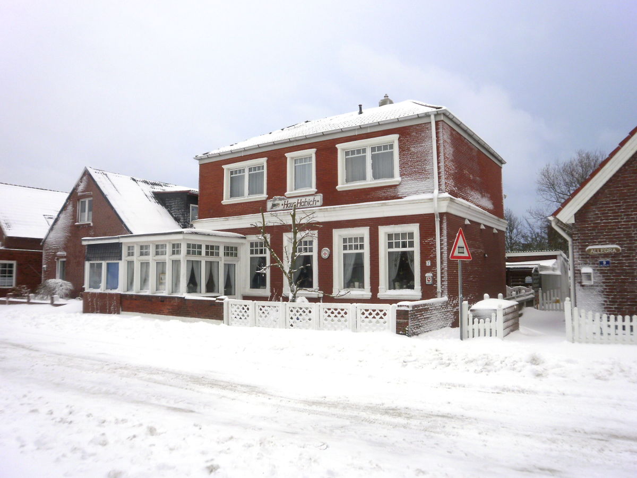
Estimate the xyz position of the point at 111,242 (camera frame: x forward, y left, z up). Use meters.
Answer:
(19.86, 9.01, -0.17)

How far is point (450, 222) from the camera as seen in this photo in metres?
14.9

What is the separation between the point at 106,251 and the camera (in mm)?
20109

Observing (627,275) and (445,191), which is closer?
(627,275)

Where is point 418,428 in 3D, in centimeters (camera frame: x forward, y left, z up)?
(555, -122, -230)

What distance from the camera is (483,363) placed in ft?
28.4

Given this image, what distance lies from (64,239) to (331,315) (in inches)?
822

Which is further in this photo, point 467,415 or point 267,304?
point 267,304

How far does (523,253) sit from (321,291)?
1821 cm

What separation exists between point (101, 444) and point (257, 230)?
1404 cm

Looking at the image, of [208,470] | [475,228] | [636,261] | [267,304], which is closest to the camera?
[208,470]

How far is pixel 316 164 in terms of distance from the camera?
1752 centimetres

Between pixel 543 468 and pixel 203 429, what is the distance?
367cm

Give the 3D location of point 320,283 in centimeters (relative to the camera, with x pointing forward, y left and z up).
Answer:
(1672, -9, -164)

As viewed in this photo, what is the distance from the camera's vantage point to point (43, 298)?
80.2ft

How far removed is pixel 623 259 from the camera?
11.3 m

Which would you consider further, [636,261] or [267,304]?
[267,304]

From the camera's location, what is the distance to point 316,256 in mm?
16906

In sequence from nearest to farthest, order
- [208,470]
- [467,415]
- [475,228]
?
[208,470]
[467,415]
[475,228]

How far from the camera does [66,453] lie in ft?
15.5

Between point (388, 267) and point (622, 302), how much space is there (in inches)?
264

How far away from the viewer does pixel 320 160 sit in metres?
17.5

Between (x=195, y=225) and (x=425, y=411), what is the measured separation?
16.7 meters
